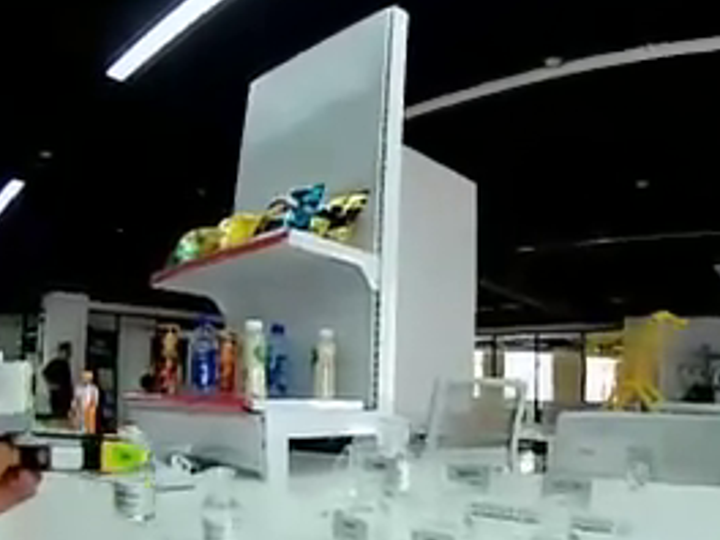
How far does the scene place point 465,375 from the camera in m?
3.82

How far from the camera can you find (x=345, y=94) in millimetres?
1701

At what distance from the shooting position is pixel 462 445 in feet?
7.30

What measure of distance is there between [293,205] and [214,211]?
3809 mm

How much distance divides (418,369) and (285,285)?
2.11 m

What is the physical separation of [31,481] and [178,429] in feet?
3.16

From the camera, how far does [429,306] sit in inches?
144.89

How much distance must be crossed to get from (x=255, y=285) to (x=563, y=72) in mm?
2281

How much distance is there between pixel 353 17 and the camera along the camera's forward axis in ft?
9.37

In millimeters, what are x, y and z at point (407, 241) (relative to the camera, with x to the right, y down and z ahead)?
(297, -184, 3633)

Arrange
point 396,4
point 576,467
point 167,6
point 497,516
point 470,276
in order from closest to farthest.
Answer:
1. point 497,516
2. point 576,467
3. point 167,6
4. point 396,4
5. point 470,276

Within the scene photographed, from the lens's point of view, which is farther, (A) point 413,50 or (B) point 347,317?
(A) point 413,50

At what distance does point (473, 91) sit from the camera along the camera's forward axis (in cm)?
331.9

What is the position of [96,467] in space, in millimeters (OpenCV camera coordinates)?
(-251, 169, 474)

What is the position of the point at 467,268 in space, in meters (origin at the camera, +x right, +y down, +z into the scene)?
(0.759, -0.018, 4.043)

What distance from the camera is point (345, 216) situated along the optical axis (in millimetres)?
1502

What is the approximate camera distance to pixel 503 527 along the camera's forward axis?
1.527 ft

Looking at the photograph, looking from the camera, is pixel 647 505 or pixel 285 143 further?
pixel 285 143

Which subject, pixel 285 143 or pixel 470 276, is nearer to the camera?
pixel 285 143

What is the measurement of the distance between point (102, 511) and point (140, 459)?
375 millimetres

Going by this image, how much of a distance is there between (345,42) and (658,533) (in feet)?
5.35

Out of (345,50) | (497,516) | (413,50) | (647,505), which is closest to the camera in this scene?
(497,516)

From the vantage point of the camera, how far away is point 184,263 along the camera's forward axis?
5.232 ft
